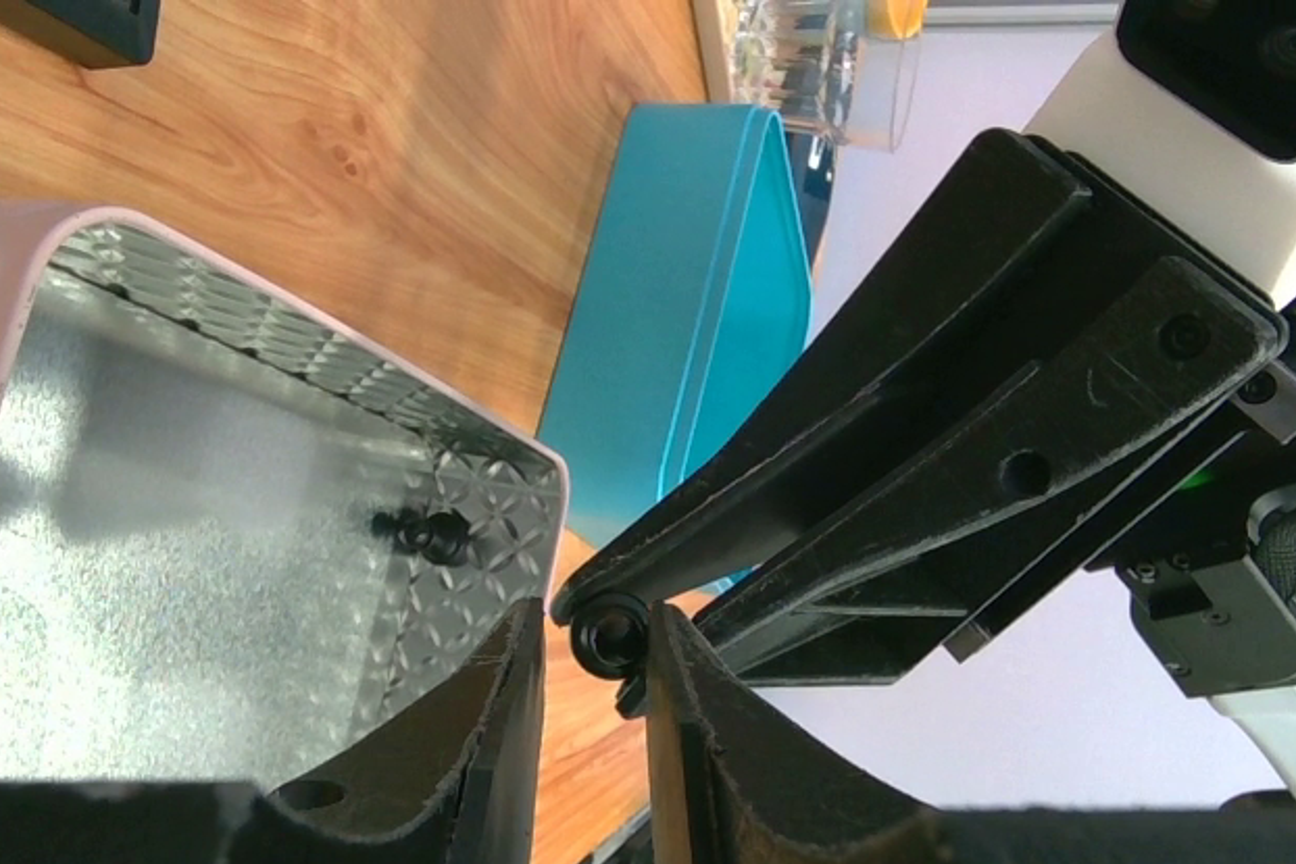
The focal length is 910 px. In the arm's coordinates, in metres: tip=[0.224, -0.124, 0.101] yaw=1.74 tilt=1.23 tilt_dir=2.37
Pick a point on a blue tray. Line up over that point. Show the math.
Blue tray: at (692, 307)
Where the gripper would land: (167, 531)
Offset right in the picture ≈ 0.209 m
Offset up in the picture ≈ 0.032 m
Picture right, in the arm's axes = (cos(yaw), sin(yaw)) = (cos(1.74), sin(1.74)) = (-0.168, 0.986)
Picture up, in the arm's axes = (-sin(yaw), cos(yaw)) = (-0.986, -0.168)
Move = offset right × picture right + offset up × picture up = 0.209 × (-0.168, 0.986) + 0.032 × (-0.986, -0.168) = (-0.067, 0.201) m
New position = tip + move = (0.224, -0.124) + (-0.067, 0.201) = (0.157, 0.077) m
Length of the move = √((-0.067)² + 0.201²) = 0.212 m
Lined up before moving (within 0.02 m)? 0.212 ≥ 0.02, so no
